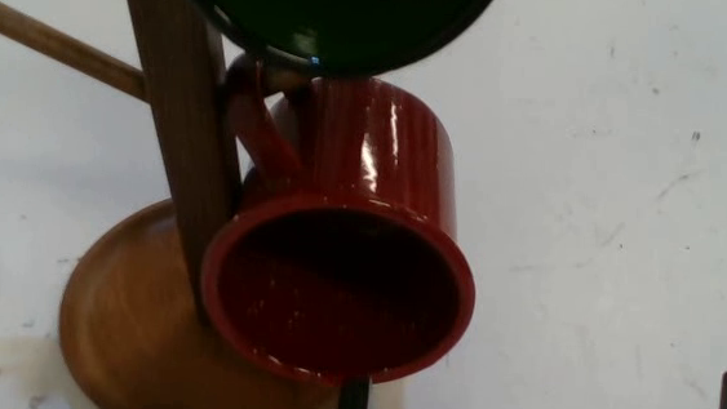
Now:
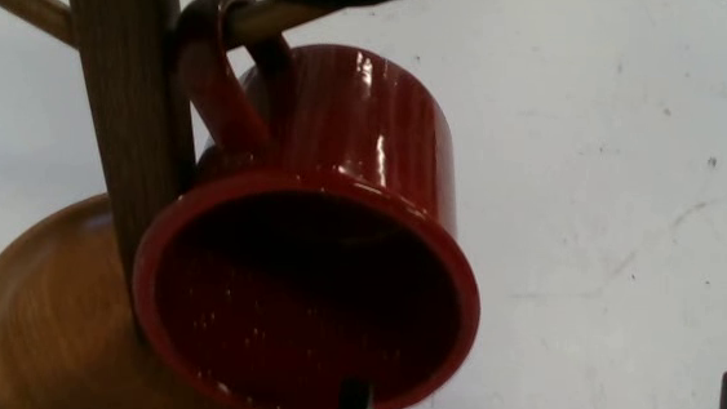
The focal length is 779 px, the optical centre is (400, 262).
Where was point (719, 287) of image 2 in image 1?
[698, 252]
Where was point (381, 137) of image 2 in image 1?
[389, 158]
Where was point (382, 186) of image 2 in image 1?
[391, 200]
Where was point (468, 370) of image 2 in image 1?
[477, 336]
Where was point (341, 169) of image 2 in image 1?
[359, 188]
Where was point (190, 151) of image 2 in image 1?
[237, 172]
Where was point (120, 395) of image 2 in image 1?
[190, 370]
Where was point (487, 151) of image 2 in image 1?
[490, 139]
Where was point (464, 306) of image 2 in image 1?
[462, 289]
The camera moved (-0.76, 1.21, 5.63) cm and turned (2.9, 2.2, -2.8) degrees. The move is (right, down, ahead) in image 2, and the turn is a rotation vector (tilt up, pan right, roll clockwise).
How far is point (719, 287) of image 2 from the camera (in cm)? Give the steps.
Same point in image 1: (698, 252)
Lens distortion: small
Without the rotation = (698, 252) rotated by (-2.9, -2.2, 2.8) degrees = (664, 305)
Parallax in x = 664 - 719 = -55 px
Pixels from centre = 664 - 400 = 264 px
Depth = (focal length × move right - pixels from centre × move ahead) / parallax = (779 × (-0.76) - 264 × 5.63) / (-55) = (-592.04 - 1486.32) / (-55) = -2078.36 / (-55) = 37.8 cm
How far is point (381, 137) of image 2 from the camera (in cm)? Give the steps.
Same point in image 1: (389, 158)
Lens distortion: small
Without the rotation = (389, 158) rotated by (-2.9, -2.2, 2.8) degrees = (363, 197)
Parallax in y = 197 - 137 = 60 px
Pixels from centre = 197 - 262 = -65 px
Depth = (focal length × move down - pixels from centre × move ahead) / parallax = (779 × 1.21 - (-65) × 5.63) / 60 = (942.59 - (-365.95)) / 60 = 1308.54 / 60 = 21.8 cm
